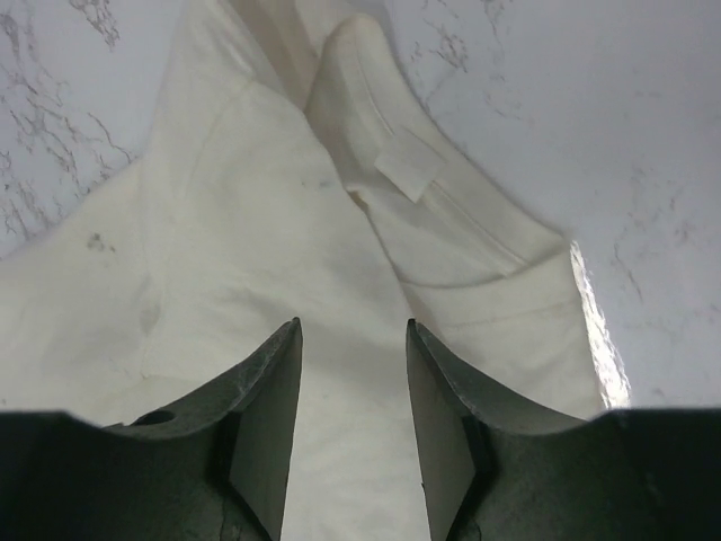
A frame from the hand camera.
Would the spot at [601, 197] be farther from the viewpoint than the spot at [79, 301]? No.
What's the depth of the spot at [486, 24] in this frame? 204 mm.
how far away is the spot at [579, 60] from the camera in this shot 194 mm.
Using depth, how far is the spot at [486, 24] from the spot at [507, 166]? 66 mm.
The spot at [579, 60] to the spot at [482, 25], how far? 47 mm.
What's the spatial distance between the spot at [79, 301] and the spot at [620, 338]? 363 mm.
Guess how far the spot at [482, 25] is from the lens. 205 mm.
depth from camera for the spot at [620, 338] 210 mm.
